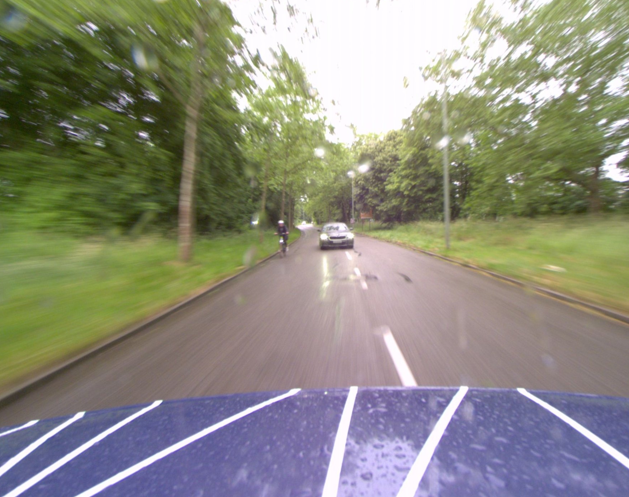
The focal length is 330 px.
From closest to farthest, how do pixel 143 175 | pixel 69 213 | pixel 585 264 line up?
pixel 585 264 < pixel 69 213 < pixel 143 175

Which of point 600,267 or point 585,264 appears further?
point 585,264

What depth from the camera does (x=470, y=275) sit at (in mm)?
9352

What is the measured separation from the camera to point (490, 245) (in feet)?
45.2

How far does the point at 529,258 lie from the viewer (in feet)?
33.5

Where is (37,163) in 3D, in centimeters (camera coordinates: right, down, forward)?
(-1003, -318, 1320)

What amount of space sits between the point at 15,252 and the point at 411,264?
11366 millimetres

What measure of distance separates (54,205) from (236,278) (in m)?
6.85

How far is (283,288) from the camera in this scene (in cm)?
871

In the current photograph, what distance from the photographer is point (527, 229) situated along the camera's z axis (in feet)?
44.0

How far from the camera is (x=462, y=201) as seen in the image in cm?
3055

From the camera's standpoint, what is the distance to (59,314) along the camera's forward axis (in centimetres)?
589

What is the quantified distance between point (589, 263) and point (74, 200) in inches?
747

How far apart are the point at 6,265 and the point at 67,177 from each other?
6371 millimetres

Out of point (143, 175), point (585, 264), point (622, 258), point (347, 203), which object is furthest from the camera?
point (347, 203)

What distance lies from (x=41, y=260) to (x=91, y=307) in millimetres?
3331

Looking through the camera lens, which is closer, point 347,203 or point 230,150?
point 230,150

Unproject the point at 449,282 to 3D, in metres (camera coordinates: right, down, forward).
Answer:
(3.64, 0.89, 8.36)

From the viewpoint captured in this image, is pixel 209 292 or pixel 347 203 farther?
pixel 347 203

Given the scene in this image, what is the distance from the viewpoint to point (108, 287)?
26.5ft

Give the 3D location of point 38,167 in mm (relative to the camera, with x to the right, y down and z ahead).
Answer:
(-9986, -3019, 13193)

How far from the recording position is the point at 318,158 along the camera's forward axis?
1249 inches

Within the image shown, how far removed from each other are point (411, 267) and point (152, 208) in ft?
34.1
